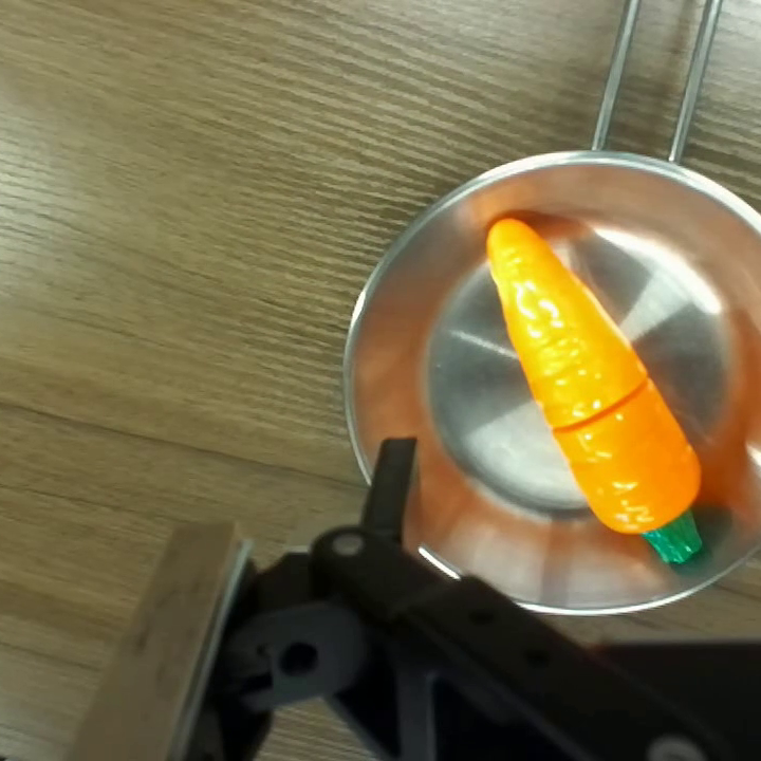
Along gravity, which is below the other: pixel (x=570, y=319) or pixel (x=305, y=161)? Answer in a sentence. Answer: The one that's lower is pixel (x=305, y=161).
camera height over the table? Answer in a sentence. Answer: The lens's height over the table is 24.2 cm.
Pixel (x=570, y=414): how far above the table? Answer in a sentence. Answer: Relative to the table, the height of pixel (x=570, y=414) is 3.6 cm.
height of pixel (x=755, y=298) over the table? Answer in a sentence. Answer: Relative to the table, the height of pixel (x=755, y=298) is 1.6 cm.
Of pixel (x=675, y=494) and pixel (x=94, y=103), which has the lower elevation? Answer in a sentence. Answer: Of pixel (x=675, y=494) and pixel (x=94, y=103), pixel (x=94, y=103) is lower.
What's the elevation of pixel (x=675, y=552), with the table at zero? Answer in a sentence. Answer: Measured up from the table, pixel (x=675, y=552) is at 2.7 cm.
